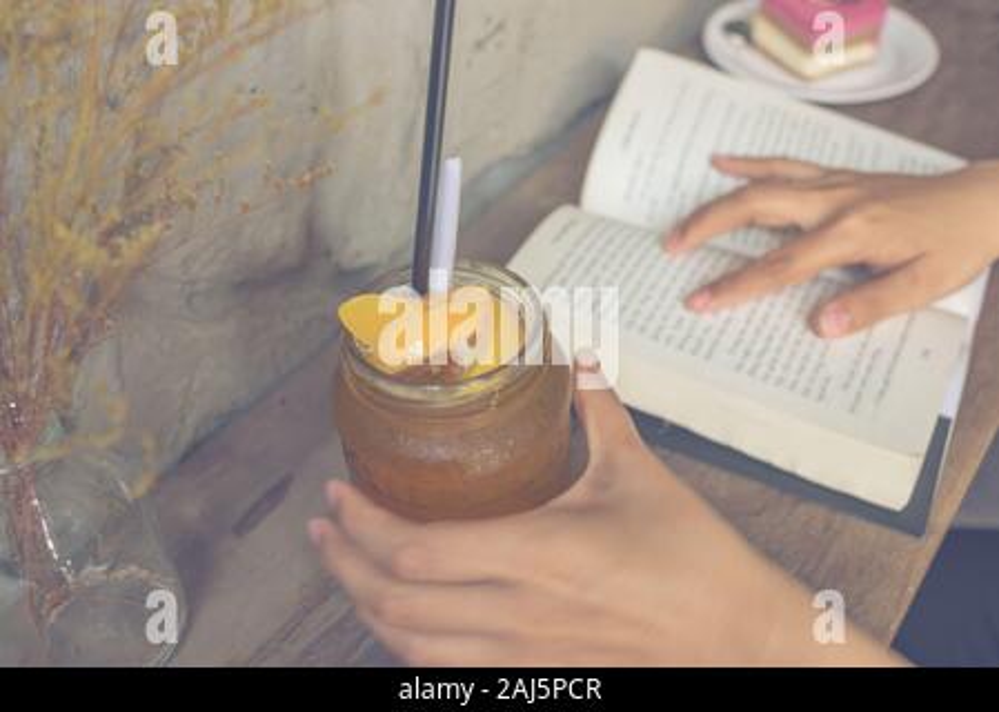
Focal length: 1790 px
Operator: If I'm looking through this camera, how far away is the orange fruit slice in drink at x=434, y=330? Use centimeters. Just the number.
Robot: 62.7
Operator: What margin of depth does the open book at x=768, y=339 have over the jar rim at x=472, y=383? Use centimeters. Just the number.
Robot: 16.0
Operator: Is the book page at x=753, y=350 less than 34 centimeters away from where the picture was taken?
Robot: No.
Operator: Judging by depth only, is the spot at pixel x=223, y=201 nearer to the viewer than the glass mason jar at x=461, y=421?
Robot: No.
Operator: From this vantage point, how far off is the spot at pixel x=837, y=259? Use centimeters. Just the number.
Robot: 80.7
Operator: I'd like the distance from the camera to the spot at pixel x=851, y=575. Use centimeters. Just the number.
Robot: 72.6
